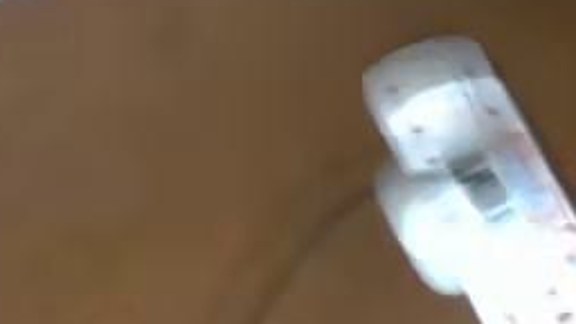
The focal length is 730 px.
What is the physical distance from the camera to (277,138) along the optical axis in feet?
1.420

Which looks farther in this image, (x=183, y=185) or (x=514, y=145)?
(x=183, y=185)

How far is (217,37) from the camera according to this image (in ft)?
1.520

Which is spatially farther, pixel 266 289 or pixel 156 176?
pixel 156 176

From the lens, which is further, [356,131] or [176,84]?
[176,84]

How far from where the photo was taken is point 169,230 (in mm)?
440

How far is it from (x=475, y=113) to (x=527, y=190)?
63 millimetres

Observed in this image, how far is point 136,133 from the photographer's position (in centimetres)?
46.3

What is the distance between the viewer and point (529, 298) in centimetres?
34.1

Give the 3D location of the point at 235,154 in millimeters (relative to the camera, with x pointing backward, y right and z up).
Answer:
(-439, -29, 5)

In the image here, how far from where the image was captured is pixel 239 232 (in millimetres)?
425

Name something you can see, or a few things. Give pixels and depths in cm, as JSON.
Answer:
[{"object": "socket", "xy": [527, 262], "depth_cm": 34.5}]

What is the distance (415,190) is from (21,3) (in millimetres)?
314

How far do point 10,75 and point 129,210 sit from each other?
0.131m

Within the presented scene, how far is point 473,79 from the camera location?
38.3cm

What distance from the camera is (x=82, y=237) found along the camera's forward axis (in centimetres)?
45.7

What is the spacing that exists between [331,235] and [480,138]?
0.323ft

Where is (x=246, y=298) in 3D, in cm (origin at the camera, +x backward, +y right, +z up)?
(-41.4, -2.1, -7.4)
